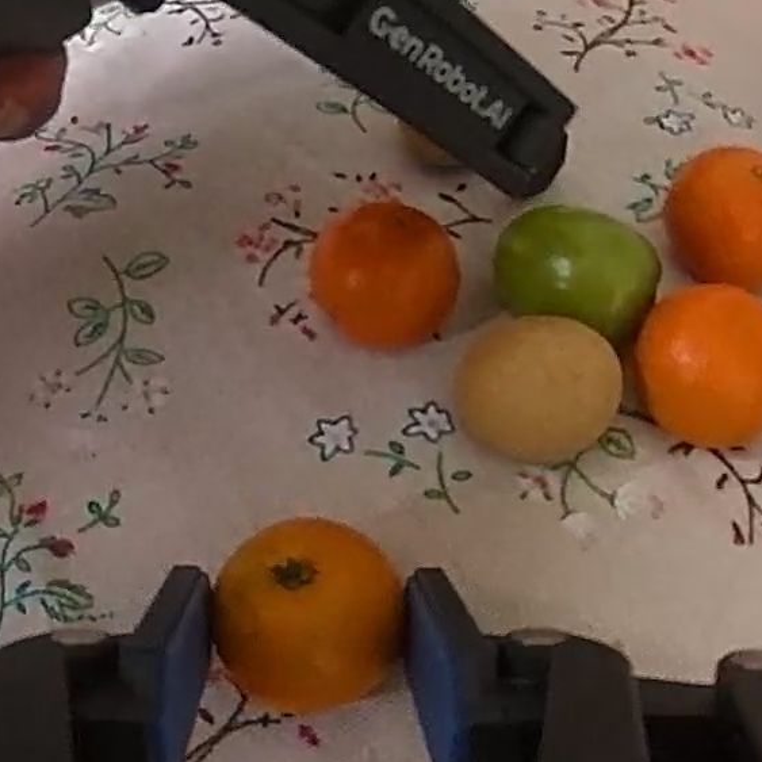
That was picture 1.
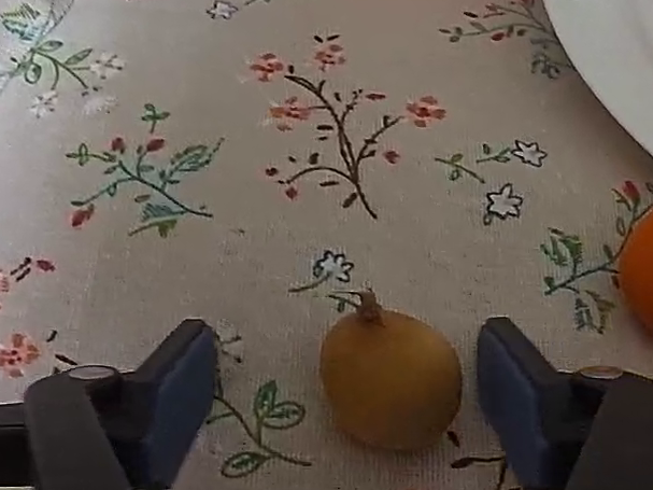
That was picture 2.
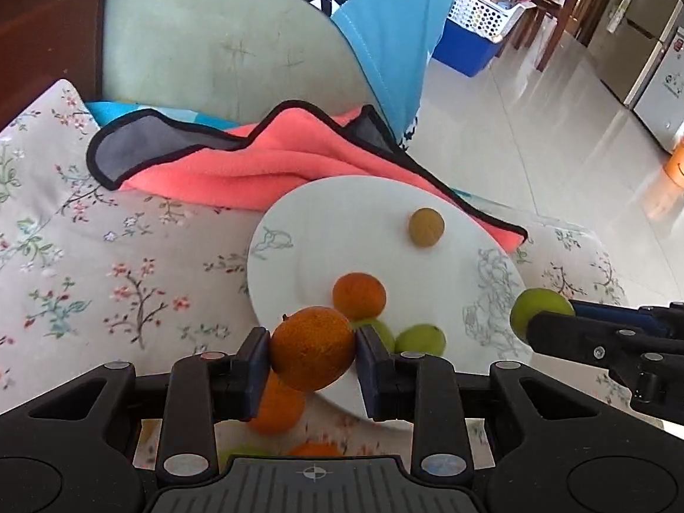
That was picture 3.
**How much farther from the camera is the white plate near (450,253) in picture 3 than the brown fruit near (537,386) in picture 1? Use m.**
0.15 meters.

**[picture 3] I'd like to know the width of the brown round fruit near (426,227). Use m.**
0.03 meters.

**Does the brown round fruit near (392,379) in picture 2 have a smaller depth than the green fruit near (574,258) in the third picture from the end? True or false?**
True.

